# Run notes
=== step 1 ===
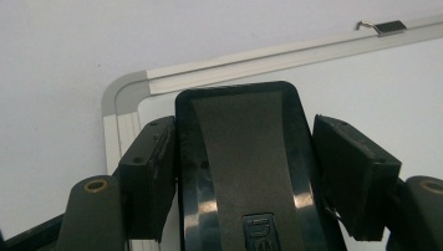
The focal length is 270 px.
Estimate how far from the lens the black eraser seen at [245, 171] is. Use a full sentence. From the viewpoint of this photo, the black eraser seen at [245, 171] is 8.5 cm away.
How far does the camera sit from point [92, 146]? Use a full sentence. The camera's distance to point [92, 146] comes out to 13.3 cm.
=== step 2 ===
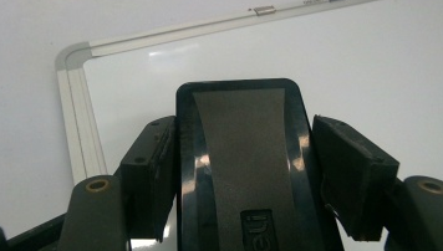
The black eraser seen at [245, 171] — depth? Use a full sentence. The depth of the black eraser seen at [245, 171] is 8.6 cm.
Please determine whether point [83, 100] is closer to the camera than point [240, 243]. No.
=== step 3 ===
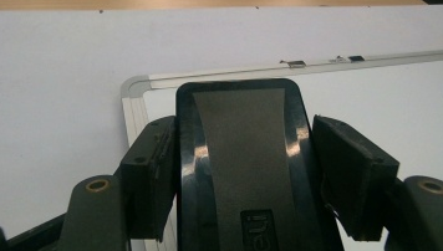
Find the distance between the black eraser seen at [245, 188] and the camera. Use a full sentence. The depth of the black eraser seen at [245, 188] is 8.2 cm.
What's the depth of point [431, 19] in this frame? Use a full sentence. The camera is separated from point [431, 19] by 44.7 cm.
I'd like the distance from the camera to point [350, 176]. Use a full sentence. Point [350, 176] has a depth from the camera of 7.6 cm.
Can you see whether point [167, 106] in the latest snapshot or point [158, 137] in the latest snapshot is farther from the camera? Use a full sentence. Checking point [167, 106] in the latest snapshot against point [158, 137] in the latest snapshot, the farther from the camera turns out to be point [167, 106] in the latest snapshot.
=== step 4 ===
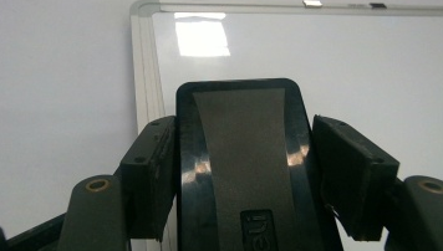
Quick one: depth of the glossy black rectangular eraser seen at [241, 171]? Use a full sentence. In camera coordinates, the glossy black rectangular eraser seen at [241, 171] has a depth of 8.5 cm.
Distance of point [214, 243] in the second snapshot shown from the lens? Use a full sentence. The z-distance from the camera to point [214, 243] in the second snapshot shown is 7.3 cm.
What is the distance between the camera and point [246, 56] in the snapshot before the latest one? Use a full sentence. The camera's distance to point [246, 56] in the snapshot before the latest one comes out to 28.9 cm.
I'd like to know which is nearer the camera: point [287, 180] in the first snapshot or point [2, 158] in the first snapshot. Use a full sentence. Of the two, point [287, 180] in the first snapshot and point [2, 158] in the first snapshot, the one nearest the camera is point [287, 180] in the first snapshot.
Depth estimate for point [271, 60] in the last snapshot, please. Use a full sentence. The camera depth at point [271, 60] in the last snapshot is 21.5 cm.
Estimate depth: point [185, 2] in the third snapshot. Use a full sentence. The camera's distance to point [185, 2] in the third snapshot comes out to 36.0 cm.
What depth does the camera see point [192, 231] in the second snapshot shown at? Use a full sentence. The depth of point [192, 231] in the second snapshot shown is 7.5 cm.
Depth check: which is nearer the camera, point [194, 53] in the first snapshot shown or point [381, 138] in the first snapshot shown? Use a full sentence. When point [194, 53] in the first snapshot shown and point [381, 138] in the first snapshot shown are compared by distance to the camera, the closer is point [381, 138] in the first snapshot shown.
